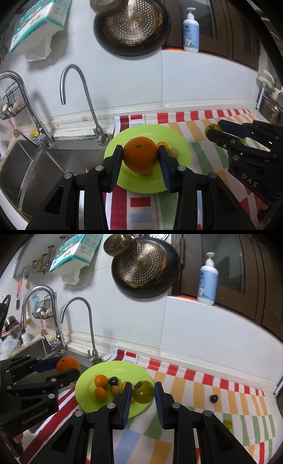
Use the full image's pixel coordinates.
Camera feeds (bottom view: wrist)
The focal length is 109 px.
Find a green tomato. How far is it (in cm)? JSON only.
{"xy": [143, 391], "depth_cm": 11.9}
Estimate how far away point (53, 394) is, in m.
0.072
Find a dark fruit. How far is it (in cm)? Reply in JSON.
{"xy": [113, 381], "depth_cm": 28.4}
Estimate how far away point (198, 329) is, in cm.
30.5
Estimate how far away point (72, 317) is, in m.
0.472
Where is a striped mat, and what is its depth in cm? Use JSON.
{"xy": [194, 393], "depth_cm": 29.2}
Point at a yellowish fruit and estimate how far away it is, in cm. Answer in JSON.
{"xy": [115, 389], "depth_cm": 26.0}
